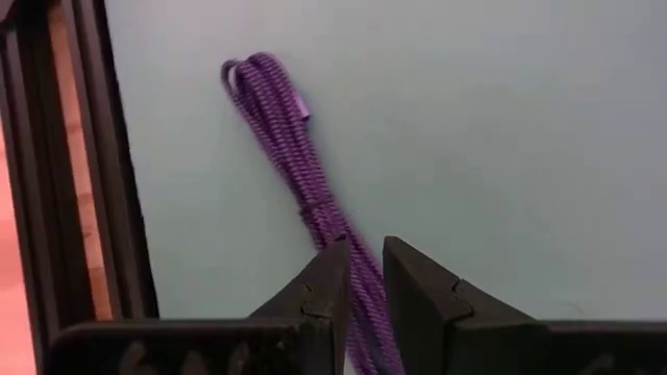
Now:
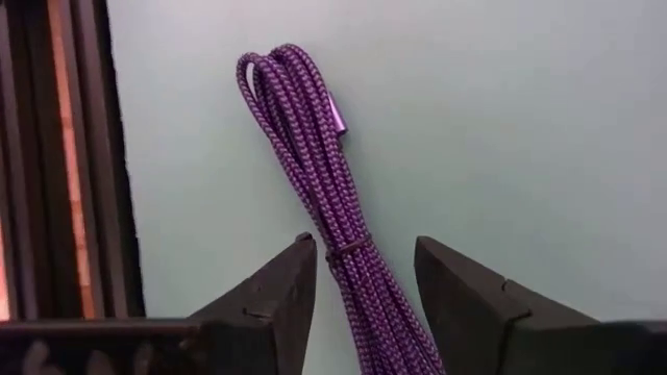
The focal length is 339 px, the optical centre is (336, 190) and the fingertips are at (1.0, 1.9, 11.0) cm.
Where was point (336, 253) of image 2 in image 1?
[306, 209]
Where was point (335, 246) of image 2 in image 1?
[305, 203]
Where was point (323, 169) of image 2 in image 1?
[293, 144]
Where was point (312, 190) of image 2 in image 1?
[285, 162]
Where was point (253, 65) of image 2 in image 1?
[234, 69]
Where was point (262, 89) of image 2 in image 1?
[242, 87]
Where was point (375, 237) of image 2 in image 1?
[336, 195]
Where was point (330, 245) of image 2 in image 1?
[302, 203]
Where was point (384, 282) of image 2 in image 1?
[344, 228]
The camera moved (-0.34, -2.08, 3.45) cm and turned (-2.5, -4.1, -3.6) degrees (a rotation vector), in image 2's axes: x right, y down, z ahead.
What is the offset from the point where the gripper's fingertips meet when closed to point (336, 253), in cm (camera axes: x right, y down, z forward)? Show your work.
In image 1: (306, 209)
Lens distortion: small
Without the rotation = (306, 209) rotated by (2.5, 4.1, 3.6) degrees = (330, 193)
Disparity in y = 193 − 253 = -60 px
Pixels from centre = 193 − 190 = 3 px
Depth = (focal length × move down − pixels from centre × move ahead) ÷ disparity = (339 × (-2.08) − 3 × 3.45) ÷ (-60) = (-705.12 − 10.35) ÷ (-60) = -715.47 ÷ (-60) = 11.9 cm
Right of the camera = (x − centre x) × depth ÷ focal length = (336 − 336) × 11.9 ÷ 339 = 0.0 cm
Down from the camera = (y − centre y) × depth ÷ focal length = (253 − 190) × 11.9 ÷ 339 = 2.2 cm
From the fingertips = (right, down, depth) − fingertips = (0.0, 2.2, 11.9) − (1.0, 1.9, 11.0) = (-1.0, 0.3, 0.9) cm
Would the fingertips close on that exact spot? maybe
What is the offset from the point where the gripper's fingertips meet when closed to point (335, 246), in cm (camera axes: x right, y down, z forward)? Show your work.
In image 1: (305, 203)
Lens distortion: small
Without the rotation = (305, 203) rotated by (2.5, 4.1, 3.6) degrees = (329, 187)
Disparity in y = 187 − 246 = -59 px
Pixels from centre = 187 − 190 = -3 px
Depth = (focal length × move down − pixels from centre × move ahead) ÷ disparity = (339 × (-2.08) − (-3) × 3.45) ÷ (-59) = (-705.12 − (-10.35)) ÷ (-59) = -694.77 ÷ (-59) = 11.8 cm
Right of the camera = (x − centre x) × depth ÷ focal length = (335 − 336) × 11.8 ÷ 339 = 0.0 cm
Down from the camera = (y − centre y) × depth ÷ focal length = (246 − 190) × 11.8 ÷ 339 = 1.9 cm
From the fingertips = (right, down, depth) − fingertips = (0.0, 1.9, 11.8) − (1.0, 1.9, 11.0) = (-1.0, 0.0, 0.8) cm
Would the fingertips close on that exact spot? maybe
